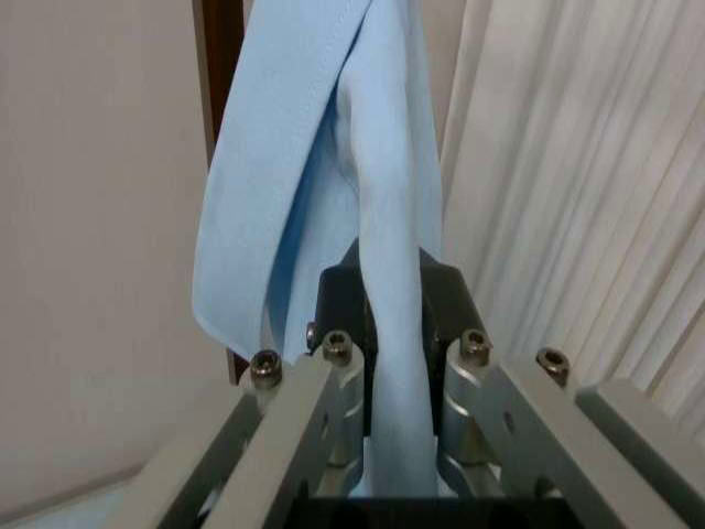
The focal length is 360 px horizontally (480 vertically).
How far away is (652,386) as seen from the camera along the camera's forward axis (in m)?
0.483
